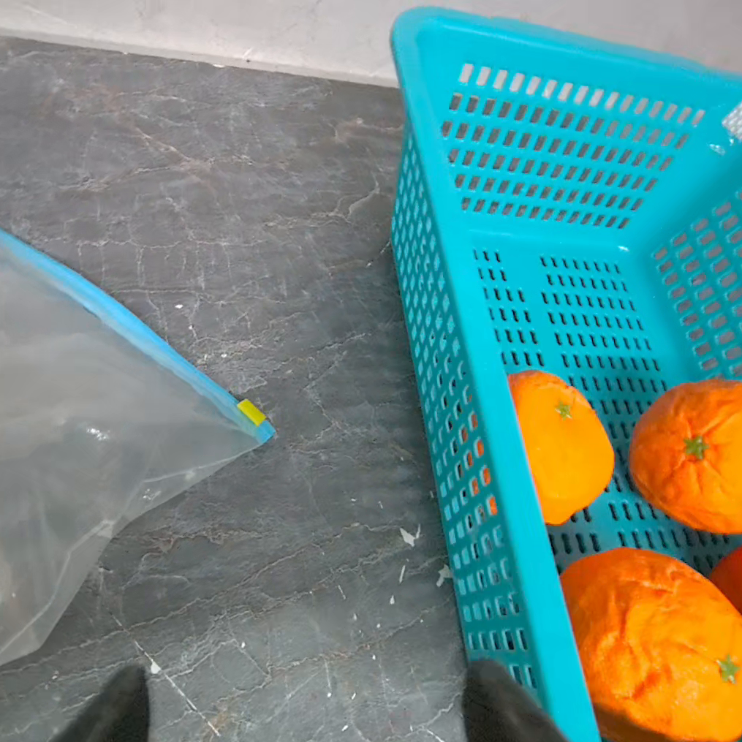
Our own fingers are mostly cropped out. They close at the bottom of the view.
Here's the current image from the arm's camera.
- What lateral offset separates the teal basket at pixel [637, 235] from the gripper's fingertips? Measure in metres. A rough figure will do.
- 0.24 metres right
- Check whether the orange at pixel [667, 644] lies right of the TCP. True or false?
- True
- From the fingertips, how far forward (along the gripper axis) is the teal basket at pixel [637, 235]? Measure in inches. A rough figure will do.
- 12 inches
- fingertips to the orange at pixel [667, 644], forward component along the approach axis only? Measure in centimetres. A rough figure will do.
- 6 centimetres
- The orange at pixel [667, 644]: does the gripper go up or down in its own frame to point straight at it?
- Down
